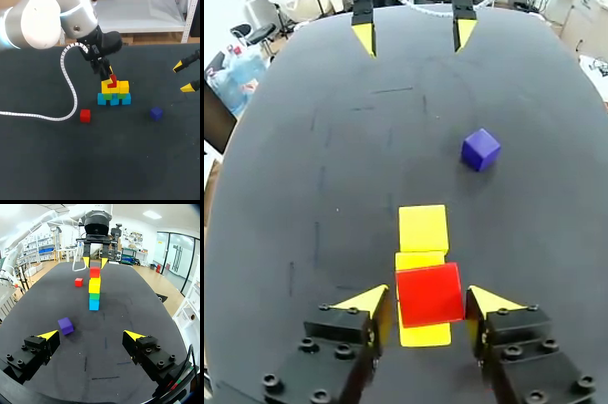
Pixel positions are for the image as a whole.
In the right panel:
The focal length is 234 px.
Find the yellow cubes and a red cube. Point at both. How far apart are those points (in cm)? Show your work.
Yellow cubes: pixel (423, 230), depth ≈ 14.8 cm
Red cube: pixel (429, 295), depth ≈ 10.9 cm
Difference in the image plane ≈ 2.9 cm
Depth difference = 14.8 - 10.9 = 3.9 cm
Straight-line distance = sqrt(difference in the image plane^2 + depth difference^2) = sqrt(2.9^2 + 3.9^2) = 4.9 cm
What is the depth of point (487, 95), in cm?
31.2
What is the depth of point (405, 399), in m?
0.174
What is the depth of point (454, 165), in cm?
26.9
